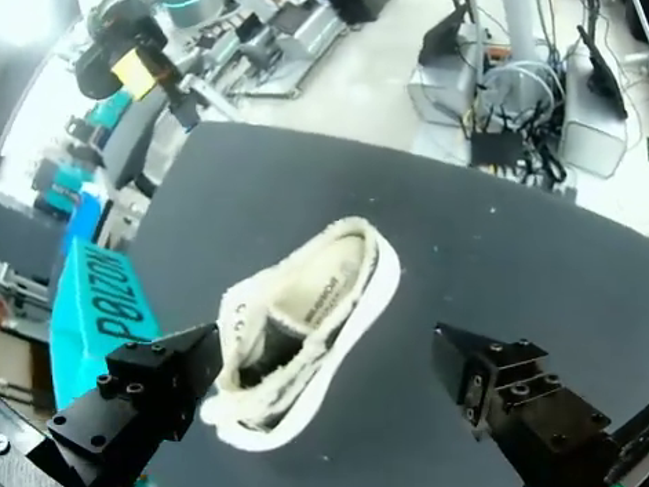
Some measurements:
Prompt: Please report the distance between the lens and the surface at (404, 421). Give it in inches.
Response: 8.3

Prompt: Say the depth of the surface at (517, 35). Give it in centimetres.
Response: 56.2

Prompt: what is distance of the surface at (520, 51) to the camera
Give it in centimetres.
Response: 60.7

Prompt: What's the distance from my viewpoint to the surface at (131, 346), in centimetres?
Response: 7.5

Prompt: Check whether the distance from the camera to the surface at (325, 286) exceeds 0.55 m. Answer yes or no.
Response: No.

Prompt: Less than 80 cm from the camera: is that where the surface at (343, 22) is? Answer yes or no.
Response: No.

